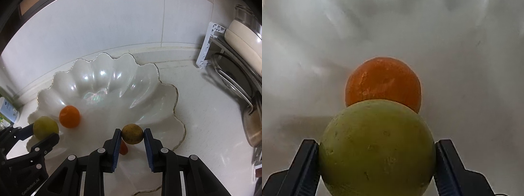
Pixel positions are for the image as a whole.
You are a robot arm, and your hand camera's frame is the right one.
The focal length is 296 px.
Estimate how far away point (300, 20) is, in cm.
19.6
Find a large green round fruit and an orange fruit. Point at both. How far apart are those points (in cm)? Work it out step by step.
Large green round fruit: pixel (378, 163), depth: about 9.2 cm
Orange fruit: pixel (382, 80), depth: about 16.2 cm
Gap across the image: about 2.4 cm
Depth gap = 16.2 - 9.2 = 7.0 cm
Total distance = sqrt(gap across the image^2 + depth gap^2) = sqrt(2.4^2 + 7.0^2) = 7.4 cm
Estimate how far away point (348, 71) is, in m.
0.207
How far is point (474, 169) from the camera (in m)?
0.169
